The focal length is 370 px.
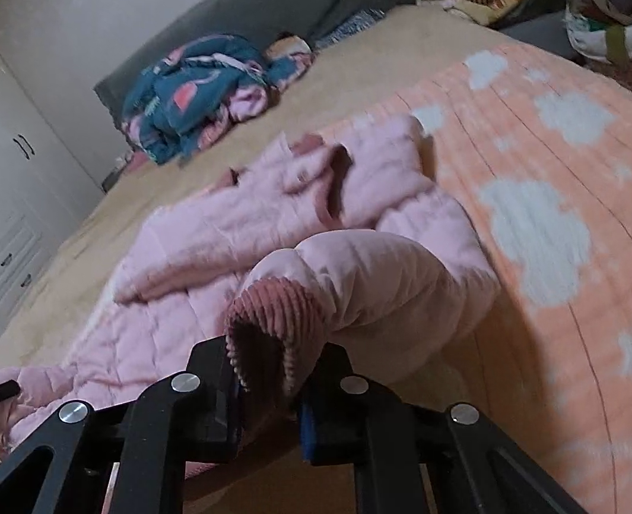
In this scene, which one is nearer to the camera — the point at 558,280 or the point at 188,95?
the point at 558,280

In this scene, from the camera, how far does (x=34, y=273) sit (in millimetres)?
1980

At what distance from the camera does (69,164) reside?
8.193 feet

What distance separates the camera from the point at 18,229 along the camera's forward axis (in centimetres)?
193.0

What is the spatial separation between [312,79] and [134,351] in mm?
1106

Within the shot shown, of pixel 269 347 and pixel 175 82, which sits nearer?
pixel 269 347

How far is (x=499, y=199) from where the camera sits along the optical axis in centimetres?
35.2

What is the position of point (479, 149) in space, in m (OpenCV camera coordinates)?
(0.219, -0.135, 0.436)

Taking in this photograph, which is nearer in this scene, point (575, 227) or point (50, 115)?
point (575, 227)

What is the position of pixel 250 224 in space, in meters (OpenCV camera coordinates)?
(-0.086, -0.042, 0.473)

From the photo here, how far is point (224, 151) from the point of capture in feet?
3.570

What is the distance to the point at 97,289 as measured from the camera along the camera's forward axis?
78.0cm

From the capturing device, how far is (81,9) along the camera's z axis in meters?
1.759

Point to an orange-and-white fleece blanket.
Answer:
(586, 249)

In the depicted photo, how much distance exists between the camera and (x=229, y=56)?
136.4 centimetres

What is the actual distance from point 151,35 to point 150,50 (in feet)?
0.554

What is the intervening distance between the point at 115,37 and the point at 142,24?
9.54 inches

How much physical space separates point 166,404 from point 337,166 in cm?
42.8
